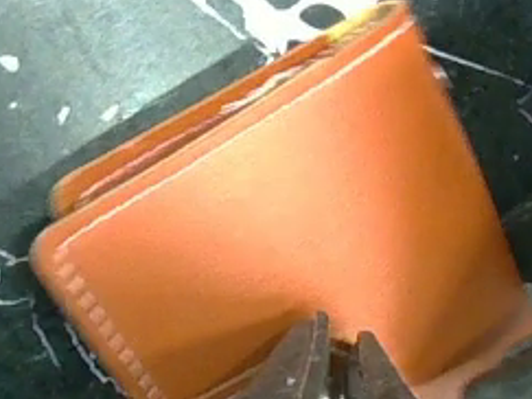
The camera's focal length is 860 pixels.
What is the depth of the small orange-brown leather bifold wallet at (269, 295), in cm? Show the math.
Physical span: about 7.6 cm
Edge pixels: (118, 379), (482, 178)
Span in the image = sqrt((482 - 118)^2 + (379 - 178)^2) = 416 px
Depth = focal length * physical span / span in the image = 860 * 7.6 / 416 = 15.7 cm
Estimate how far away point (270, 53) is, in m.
0.156
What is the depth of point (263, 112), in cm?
14.2
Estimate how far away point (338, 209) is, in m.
0.151
